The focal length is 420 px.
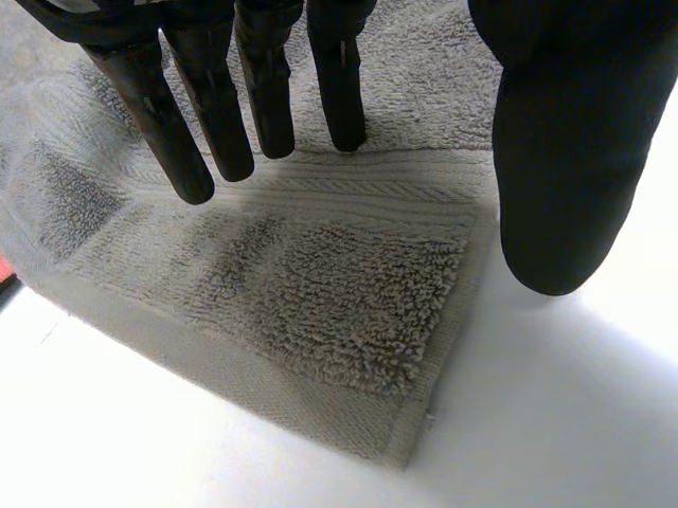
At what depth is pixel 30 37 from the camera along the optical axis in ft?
1.900

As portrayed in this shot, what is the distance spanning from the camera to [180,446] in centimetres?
16.4
